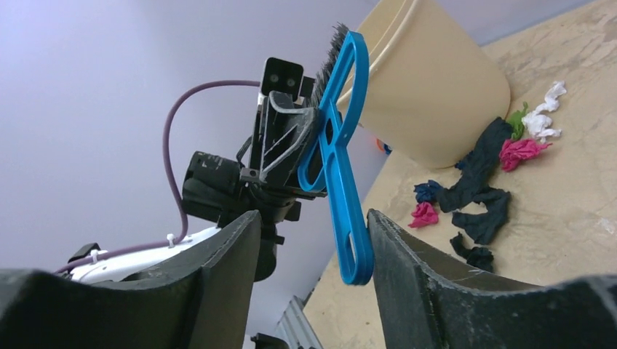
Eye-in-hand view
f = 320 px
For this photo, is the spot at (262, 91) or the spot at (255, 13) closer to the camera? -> The spot at (262, 91).
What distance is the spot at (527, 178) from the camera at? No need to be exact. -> Approximately 41 cm.
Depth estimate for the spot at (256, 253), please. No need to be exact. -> Approximately 13 cm.
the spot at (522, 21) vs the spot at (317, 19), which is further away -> The spot at (317, 19).
